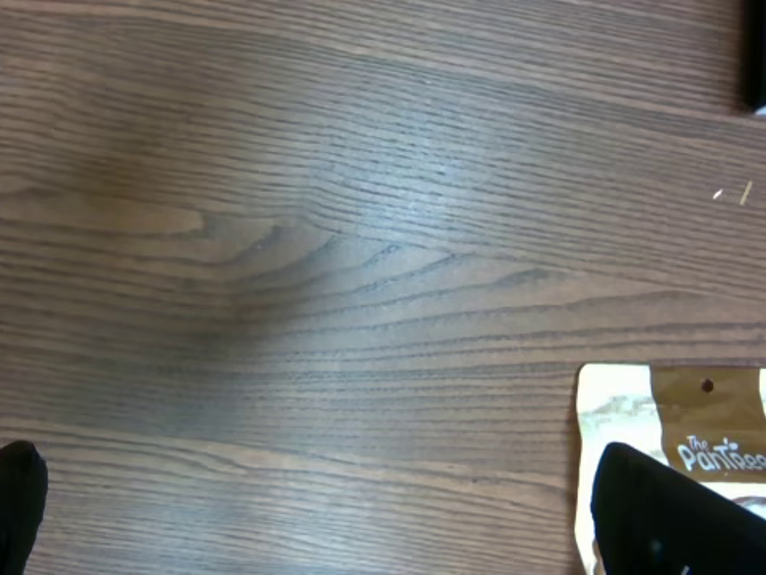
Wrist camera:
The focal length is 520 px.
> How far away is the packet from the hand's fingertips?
approx. 32.8 centimeters
